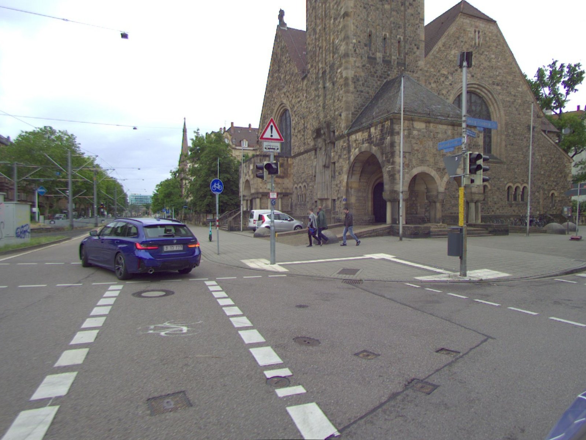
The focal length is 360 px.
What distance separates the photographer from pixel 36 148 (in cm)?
7619

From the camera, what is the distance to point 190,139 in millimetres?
54305

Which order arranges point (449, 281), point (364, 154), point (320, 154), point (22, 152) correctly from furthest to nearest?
point (22, 152) → point (320, 154) → point (364, 154) → point (449, 281)

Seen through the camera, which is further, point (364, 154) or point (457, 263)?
point (364, 154)

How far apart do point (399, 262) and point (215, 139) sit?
41184 millimetres

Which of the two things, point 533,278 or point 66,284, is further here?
point 533,278

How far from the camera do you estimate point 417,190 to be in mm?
27728

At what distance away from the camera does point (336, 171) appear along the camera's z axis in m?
26.8

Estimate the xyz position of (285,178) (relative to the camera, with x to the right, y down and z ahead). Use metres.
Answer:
(-0.73, -3.81, 34.81)

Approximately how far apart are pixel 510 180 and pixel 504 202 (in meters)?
2.08

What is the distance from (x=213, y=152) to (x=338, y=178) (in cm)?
2507

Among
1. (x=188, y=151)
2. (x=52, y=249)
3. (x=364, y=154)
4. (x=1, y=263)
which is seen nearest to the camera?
(x=1, y=263)

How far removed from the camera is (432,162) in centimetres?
2142

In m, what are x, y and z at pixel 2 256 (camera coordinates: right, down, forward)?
(-10.12, 1.20, 12.79)

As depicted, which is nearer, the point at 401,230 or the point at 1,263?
the point at 1,263

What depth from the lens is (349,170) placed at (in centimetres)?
2524

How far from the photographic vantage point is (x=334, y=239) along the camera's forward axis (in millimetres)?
17670

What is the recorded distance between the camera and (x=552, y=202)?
123 ft

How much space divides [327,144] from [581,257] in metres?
19.0

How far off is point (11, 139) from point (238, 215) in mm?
69901

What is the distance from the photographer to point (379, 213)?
27.7m

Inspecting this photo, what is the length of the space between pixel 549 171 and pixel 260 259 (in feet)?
124

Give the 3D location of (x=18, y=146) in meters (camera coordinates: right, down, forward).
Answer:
(-57.28, -14.75, 76.46)
